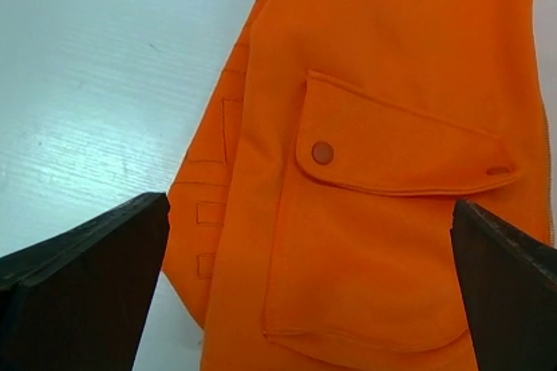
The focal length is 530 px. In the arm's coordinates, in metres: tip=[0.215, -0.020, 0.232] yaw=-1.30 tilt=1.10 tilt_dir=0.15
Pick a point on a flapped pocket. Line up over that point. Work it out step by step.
Flapped pocket: at (395, 160)
Spot straight below the gripper: (252, 236)
Gap right in the image ≈ 0.098 m
Gap up in the image ≈ 0.055 m
Image right, in the arm's axes = (cos(yaw), sin(yaw)) = (cos(-1.30), sin(-1.30)) = (0.267, -0.964)
Image up, in the arm's axes = (-sin(yaw), cos(yaw)) = (0.964, 0.267)
Move = gap right × image right + gap up × image up = 0.098 × (0.267, -0.964) + 0.055 × (0.964, 0.267) = (0.079, -0.080) m
Goal = tip + move = (0.215, -0.020) + (0.079, -0.080) = (0.294, -0.100) m
Distance to move = √(0.079² + (-0.080)²) = 0.112 m
Already lined up (within 0.02 m)? 0.112 ≥ 0.02, so no
